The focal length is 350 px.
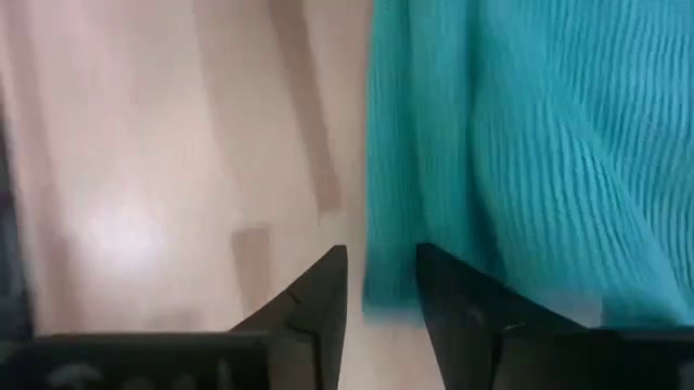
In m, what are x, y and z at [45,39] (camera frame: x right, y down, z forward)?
(-0.129, -0.067, 0.149)

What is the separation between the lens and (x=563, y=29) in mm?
103

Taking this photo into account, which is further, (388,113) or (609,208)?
(388,113)

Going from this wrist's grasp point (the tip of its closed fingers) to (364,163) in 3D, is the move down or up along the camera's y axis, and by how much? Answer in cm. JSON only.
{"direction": "up", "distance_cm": 3.0}

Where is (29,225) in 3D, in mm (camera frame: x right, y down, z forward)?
(-137, 13, 150)

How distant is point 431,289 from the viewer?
3.58 inches

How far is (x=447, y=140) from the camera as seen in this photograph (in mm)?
103

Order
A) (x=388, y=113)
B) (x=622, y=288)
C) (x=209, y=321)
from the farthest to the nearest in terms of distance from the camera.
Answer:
(x=209, y=321)
(x=388, y=113)
(x=622, y=288)

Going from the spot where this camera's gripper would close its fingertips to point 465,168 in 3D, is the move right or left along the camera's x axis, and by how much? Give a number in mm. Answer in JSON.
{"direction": "right", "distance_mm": 24}

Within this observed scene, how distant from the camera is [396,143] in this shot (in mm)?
110

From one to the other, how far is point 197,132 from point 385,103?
0.072 metres

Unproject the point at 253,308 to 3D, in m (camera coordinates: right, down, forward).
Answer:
(-0.035, 0.041, 0.128)

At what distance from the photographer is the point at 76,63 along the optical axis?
0.145 metres

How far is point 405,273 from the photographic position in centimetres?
10.9

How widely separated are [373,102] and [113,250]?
12.0cm

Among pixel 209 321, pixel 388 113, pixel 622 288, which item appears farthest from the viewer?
pixel 209 321

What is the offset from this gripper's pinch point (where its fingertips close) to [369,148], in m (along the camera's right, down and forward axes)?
(-0.004, -0.033, 0.002)

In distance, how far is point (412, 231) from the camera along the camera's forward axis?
4.26 inches

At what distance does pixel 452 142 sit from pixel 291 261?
6.8cm

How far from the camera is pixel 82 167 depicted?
5.70 inches

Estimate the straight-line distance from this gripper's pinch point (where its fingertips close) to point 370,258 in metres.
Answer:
0.004

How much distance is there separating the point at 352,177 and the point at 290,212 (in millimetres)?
26

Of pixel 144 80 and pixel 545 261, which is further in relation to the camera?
pixel 144 80

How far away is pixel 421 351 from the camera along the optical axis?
0.115 meters

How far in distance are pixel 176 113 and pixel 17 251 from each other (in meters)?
0.093

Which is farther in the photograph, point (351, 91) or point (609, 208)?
point (351, 91)

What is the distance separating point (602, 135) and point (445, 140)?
0.145ft
